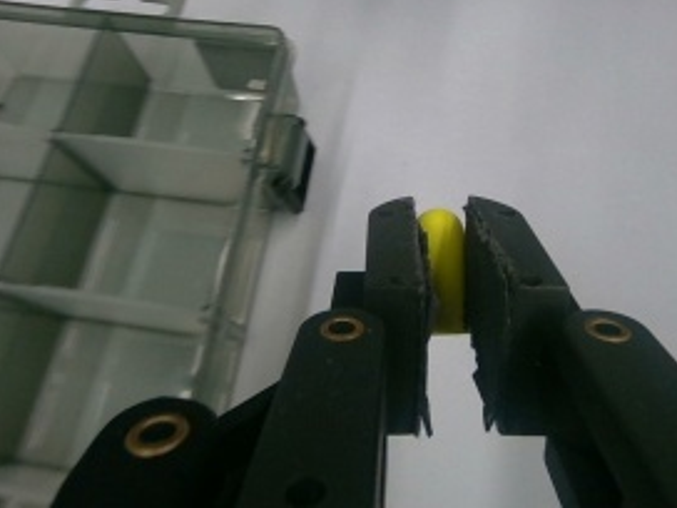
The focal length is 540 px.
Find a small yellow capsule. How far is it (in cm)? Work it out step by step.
Pixel: (439, 222)
Endpoints: (438, 211), (455, 332)
Apparent span = √((455 − 438)² + (332 − 211)²) = 122 px
True span ≈ 2.2 cm
Depth = focal length × true span ÷ apparent span = 540 × 2.2 ÷ 122 = 9.7 cm
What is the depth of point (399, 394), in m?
0.079
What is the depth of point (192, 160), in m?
0.172
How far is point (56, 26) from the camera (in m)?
0.193
